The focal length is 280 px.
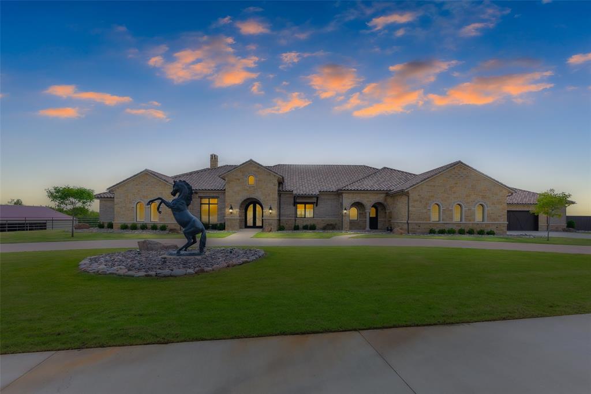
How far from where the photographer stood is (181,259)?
33.7 feet

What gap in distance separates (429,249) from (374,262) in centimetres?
538

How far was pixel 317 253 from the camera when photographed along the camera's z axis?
12383 mm

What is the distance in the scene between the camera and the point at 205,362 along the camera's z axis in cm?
349

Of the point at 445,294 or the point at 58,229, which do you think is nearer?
the point at 445,294

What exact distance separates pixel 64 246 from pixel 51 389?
52.0ft

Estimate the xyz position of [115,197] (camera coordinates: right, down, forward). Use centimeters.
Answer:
(-1784, 6, 2802)

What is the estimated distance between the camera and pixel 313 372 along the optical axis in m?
3.31

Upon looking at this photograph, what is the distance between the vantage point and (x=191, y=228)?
10734 millimetres

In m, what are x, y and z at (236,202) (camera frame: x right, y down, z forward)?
(-5.87, 0.57, 28.02)

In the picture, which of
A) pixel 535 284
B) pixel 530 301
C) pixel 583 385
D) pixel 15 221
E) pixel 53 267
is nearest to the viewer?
pixel 583 385

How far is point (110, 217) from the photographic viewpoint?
3005 cm

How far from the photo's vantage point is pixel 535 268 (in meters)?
9.44

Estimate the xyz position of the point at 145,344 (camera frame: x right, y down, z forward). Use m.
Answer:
(-2.10, 2.06, 3.94)

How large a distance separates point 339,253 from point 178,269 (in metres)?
6.67

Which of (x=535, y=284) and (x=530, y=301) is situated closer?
(x=530, y=301)

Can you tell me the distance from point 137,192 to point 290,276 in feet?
84.1

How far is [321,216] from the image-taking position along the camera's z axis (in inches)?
1198

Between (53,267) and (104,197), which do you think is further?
(104,197)

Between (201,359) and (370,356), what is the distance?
217 centimetres

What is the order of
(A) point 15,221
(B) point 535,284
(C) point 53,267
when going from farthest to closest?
(A) point 15,221, (C) point 53,267, (B) point 535,284

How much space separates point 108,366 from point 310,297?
3696 mm

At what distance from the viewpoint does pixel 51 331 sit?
14.2 feet
